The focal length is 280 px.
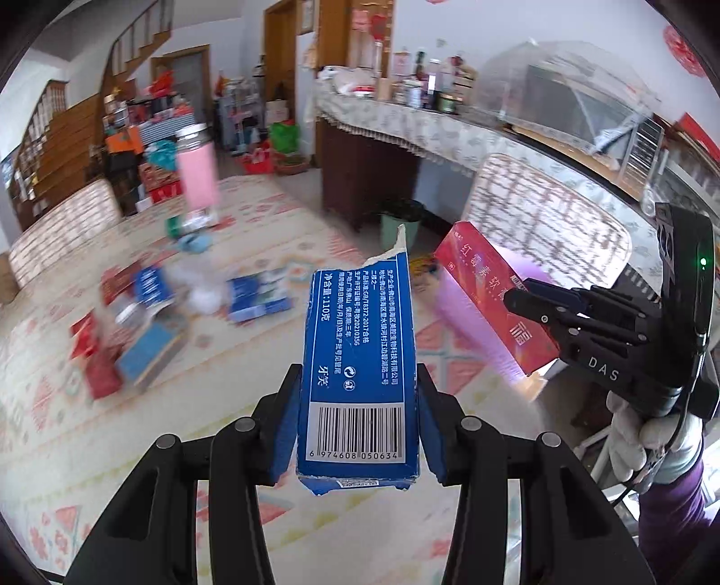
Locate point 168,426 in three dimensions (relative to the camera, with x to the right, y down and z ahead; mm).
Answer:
(-188, 125, 205)

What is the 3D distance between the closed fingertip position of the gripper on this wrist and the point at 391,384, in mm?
30

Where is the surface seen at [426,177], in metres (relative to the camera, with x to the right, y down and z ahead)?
(0.459, -0.825, 1.700)

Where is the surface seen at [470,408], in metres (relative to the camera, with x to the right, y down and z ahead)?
(0.110, 0.108, 0.242)

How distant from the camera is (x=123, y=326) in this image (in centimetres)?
24.7

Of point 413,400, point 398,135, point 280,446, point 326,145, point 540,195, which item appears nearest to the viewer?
point 280,446

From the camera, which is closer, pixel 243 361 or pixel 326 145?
pixel 243 361

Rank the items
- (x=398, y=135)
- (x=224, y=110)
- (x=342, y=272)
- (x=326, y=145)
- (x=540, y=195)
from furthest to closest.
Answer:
(x=224, y=110), (x=326, y=145), (x=398, y=135), (x=540, y=195), (x=342, y=272)

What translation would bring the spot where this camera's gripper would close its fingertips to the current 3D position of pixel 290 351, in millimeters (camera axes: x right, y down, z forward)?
(-71, 19, 150)

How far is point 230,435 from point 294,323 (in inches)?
9.48

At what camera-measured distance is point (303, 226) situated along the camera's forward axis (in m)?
0.45

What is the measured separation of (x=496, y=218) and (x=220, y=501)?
695 mm

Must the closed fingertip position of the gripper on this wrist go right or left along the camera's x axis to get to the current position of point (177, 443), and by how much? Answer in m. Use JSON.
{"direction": "left", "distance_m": 0.056}

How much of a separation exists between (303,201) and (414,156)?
3.129 ft

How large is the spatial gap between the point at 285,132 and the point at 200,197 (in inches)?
102.25

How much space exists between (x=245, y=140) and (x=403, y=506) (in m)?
4.06

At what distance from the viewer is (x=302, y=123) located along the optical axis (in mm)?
2545

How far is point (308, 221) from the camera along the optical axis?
1.516ft

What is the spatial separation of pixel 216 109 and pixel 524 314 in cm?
455.6

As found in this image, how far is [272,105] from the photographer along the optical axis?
2.79 meters

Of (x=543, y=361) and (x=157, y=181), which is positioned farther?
(x=157, y=181)

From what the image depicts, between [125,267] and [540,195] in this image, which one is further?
[540,195]

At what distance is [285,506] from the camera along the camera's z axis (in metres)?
0.17

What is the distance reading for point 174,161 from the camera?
1764 millimetres

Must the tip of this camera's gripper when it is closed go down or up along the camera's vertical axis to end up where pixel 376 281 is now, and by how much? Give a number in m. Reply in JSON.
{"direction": "up", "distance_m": 0.043}

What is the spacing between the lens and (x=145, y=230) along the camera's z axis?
44.5 cm

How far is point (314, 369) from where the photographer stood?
11.0cm
